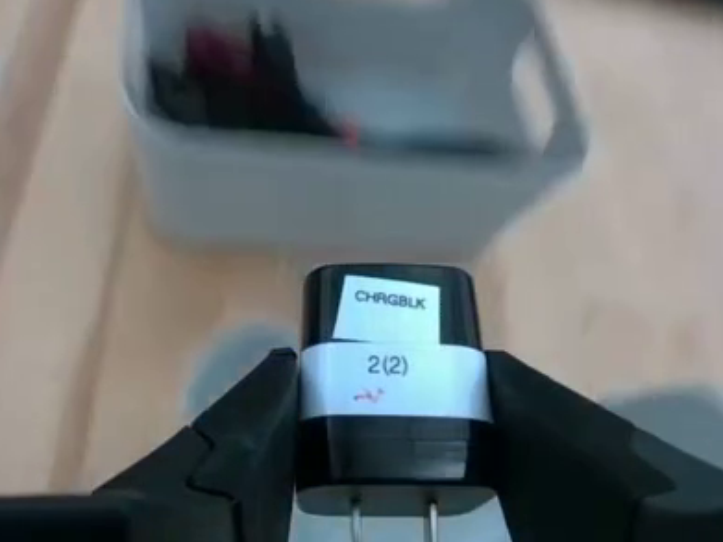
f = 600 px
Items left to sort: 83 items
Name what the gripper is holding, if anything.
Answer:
A black plug-in charger
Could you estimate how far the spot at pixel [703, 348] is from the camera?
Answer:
34.0 cm
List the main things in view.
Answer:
A black plug-in charger with white labels, a black gripper and a light grey bin with dark and red items inside are in view, on a wooden surface.
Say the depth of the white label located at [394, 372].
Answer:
9.6 cm
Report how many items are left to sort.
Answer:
There are 83 items left to sort.
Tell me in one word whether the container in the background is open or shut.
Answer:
Open
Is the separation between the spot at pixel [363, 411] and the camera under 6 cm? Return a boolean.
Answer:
False
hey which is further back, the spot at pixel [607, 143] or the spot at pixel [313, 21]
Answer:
The spot at pixel [607, 143]
